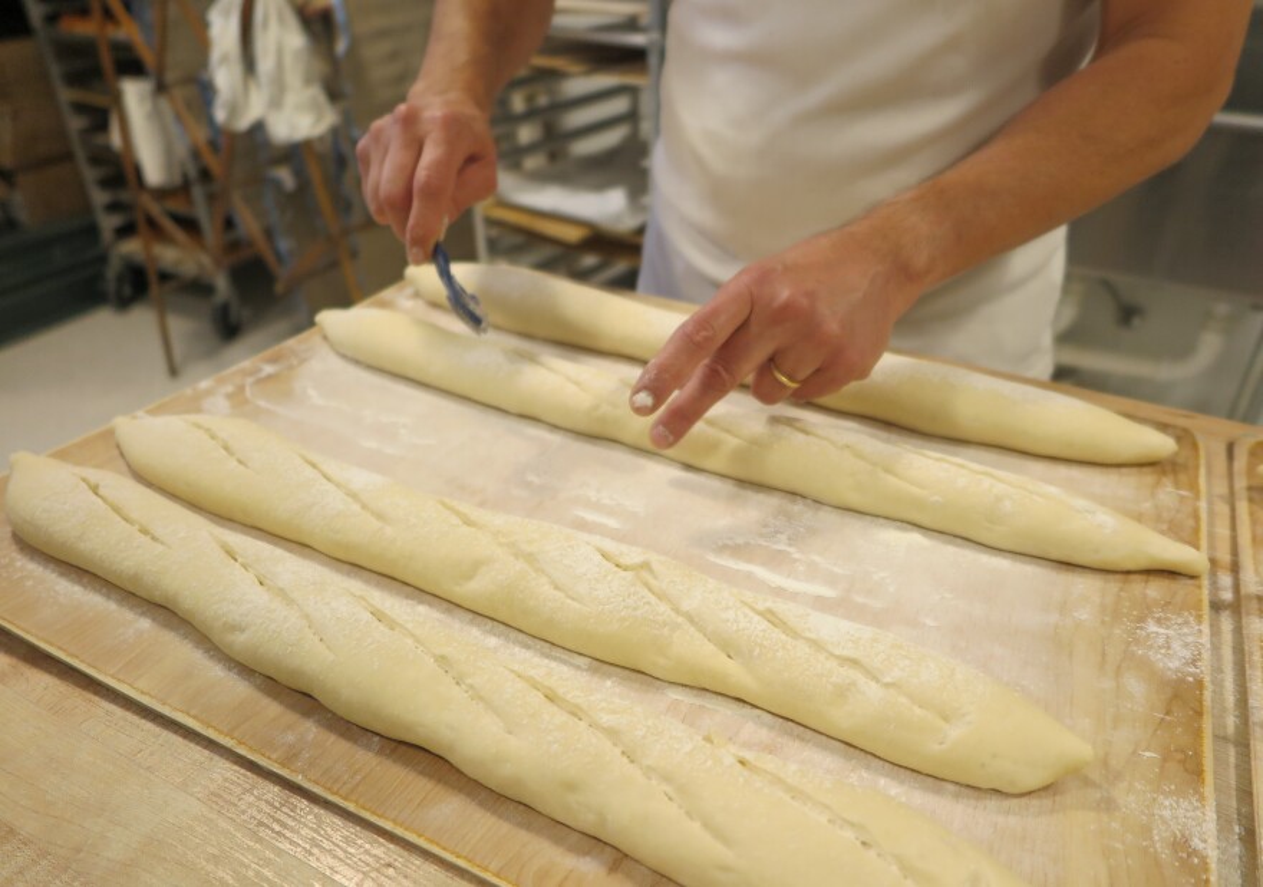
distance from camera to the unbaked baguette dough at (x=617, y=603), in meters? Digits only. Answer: 0.502
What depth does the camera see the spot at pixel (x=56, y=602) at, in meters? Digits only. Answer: 0.531
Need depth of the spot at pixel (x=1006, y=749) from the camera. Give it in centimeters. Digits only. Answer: 43.5
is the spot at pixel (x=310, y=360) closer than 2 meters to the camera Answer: yes
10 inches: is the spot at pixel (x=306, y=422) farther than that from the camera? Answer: yes
